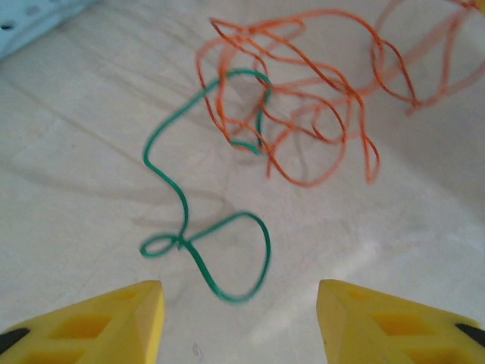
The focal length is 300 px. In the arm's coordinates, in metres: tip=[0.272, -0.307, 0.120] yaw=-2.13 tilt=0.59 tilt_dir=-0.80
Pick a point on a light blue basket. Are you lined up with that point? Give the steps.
Light blue basket: at (26, 19)
Spot straight below the gripper: (214, 255)
Gap right in the image ≈ -0.108 m
Gap up in the image ≈ 0.134 m
Image right, in the arm's axes = (cos(yaw), sin(yaw)) = (cos(-2.13), sin(-2.13)) = (-0.531, -0.848)
Image up, in the arm's axes = (-sin(yaw), cos(yaw)) = (0.848, -0.531)
Move = gap right · image right + gap up · image up = -0.108 · (-0.531, -0.848) + 0.134 · (0.848, -0.531) = (0.171, 0.020) m
Target = tip + move = (0.272, -0.307) + (0.171, 0.020) = (0.443, -0.287) m
Length of the move = √(0.171² + 0.020²) = 0.172 m
Lined up (within 0.02 m)? 0.172 ≥ 0.02, so no
